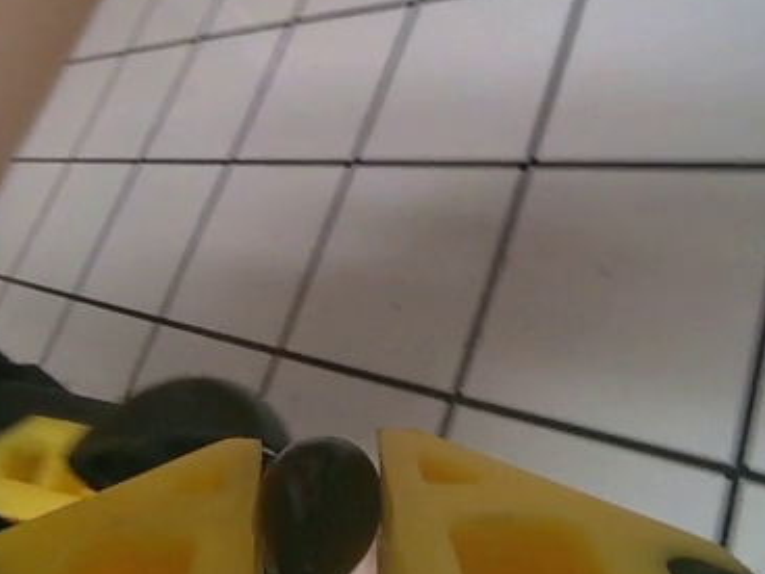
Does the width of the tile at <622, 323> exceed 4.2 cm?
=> Yes
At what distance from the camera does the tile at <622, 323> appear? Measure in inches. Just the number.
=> 11
